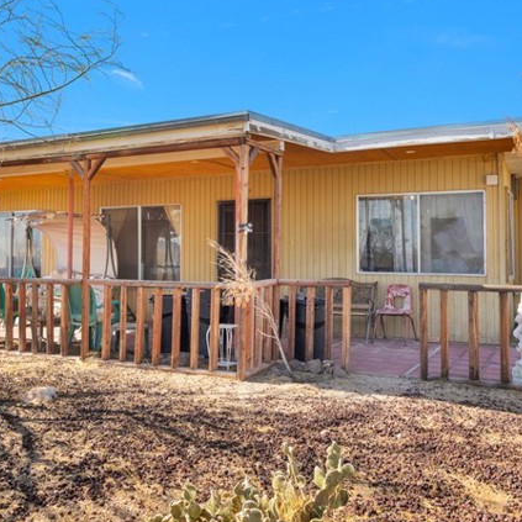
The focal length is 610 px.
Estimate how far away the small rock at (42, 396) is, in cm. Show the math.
Edge pixels: (22, 396), (58, 395)
Physical span ≈ 28.8 cm
Apparent span = sqrt((58 - 22)^2 + (396 - 395)^2) = 36 px
Distance = focal length * physical span / apparent span = 610 * 28.8 / 36 = 488.0 cm
